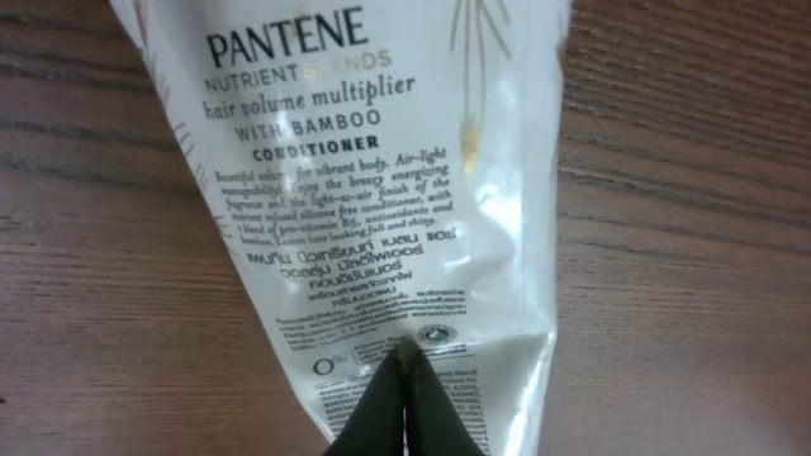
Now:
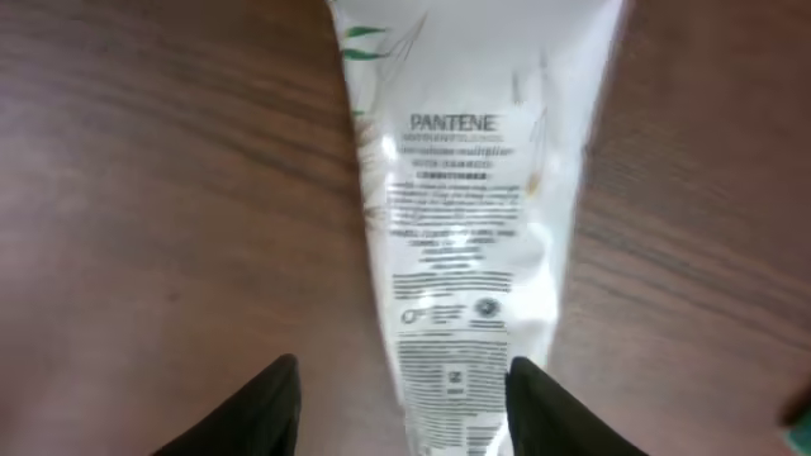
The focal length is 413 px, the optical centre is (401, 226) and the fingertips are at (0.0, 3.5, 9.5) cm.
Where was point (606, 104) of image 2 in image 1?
out of view
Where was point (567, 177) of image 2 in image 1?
[535, 111]
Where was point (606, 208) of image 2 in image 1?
[599, 137]
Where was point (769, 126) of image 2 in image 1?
out of view
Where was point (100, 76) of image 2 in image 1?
out of view
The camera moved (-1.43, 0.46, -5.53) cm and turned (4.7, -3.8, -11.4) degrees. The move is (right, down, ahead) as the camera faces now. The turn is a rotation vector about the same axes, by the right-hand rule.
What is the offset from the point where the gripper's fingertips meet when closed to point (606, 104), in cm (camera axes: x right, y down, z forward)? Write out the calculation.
In image 1: out of view, so can't triangulate
Estimated depth ~ 13.5 cm
Right of the camera = (x - centre x) * depth / focal length = (606 - 401) * 13.5 / 413 = 6.7 cm
Down from the camera = (y - centre y) * depth / focal length = (104 - 226) * 13.5 / 413 = -4.0 cm
Offset = (right, down, depth) - fingertips = (6.7, -4.0, 13.5) - (0.0, 3.5, 9.5) = (6.7, -7.5, 4.0) cm
Would the fingertips close on that exact spot? no
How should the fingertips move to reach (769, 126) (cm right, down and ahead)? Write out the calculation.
In image 1: out of view, so can't triangulate
Estimated depth ~ 14.0 cm
Right of the camera ~ 12.7 cm
Down from the camera ~ -3.5 cm
Offset = (right, down, depth) - fingertips = (12.7, -3.5, 14.0) - (0.0, 3.5, 9.5) = (12.7, -7.0, 4.5) cm
Would the fingertips close on that exact spot? no
